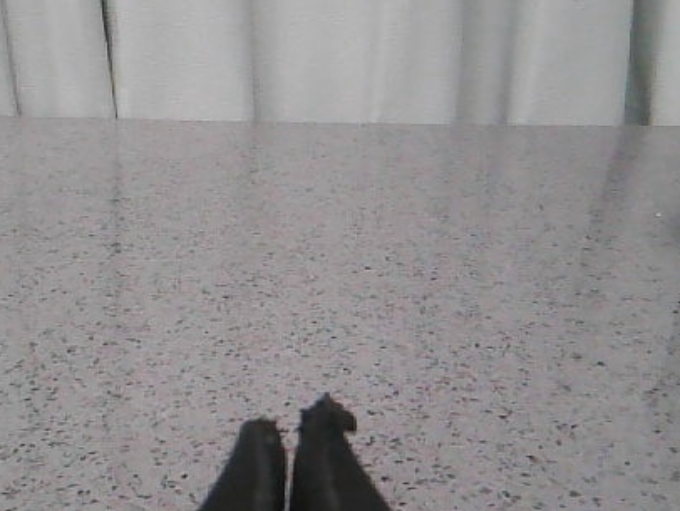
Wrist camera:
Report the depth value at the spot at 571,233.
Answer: ~0.449 m
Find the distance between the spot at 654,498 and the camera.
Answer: ~0.255 m
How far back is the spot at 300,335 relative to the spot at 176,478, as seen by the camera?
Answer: ~0.084 m
